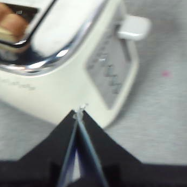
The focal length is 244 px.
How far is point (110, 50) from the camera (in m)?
0.258
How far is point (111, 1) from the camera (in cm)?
23.7
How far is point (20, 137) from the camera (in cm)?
38.3
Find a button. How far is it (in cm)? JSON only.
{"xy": [135, 27], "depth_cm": 25.5}
